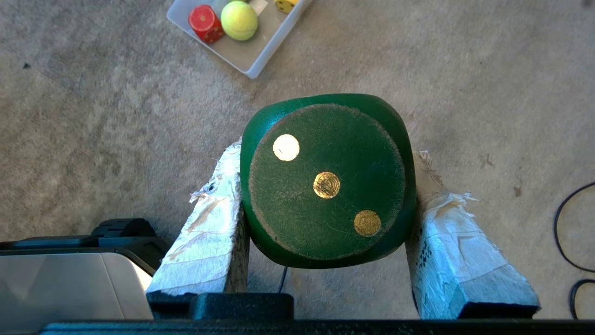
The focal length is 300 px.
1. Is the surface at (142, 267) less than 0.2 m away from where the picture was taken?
no
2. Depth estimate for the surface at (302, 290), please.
about 0.577 m
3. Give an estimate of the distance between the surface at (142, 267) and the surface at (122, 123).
about 0.364 m
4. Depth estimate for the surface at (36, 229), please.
about 0.600 m
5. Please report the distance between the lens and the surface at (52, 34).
about 0.592 m
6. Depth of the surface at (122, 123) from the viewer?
about 0.589 m
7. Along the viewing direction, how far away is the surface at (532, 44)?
about 0.562 m
